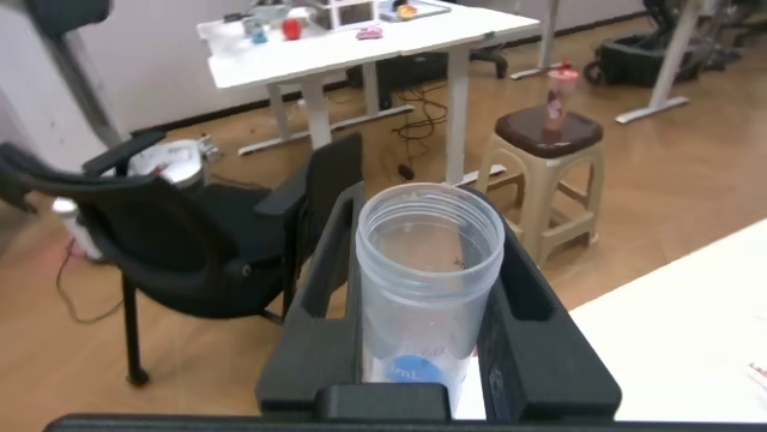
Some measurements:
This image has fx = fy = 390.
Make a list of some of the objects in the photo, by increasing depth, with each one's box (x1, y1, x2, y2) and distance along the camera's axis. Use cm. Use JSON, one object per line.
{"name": "black office chair", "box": [0, 133, 362, 385], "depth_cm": 71.0}
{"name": "pink object", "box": [544, 60, 580, 132], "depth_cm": 114.5}
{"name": "brown beige plastic stool", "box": [476, 107, 605, 265], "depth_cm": 119.4}
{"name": "pink object", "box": [356, 26, 384, 40], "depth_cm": 142.7}
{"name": "black vacuum cleaner", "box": [584, 0, 705, 88], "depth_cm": 245.4}

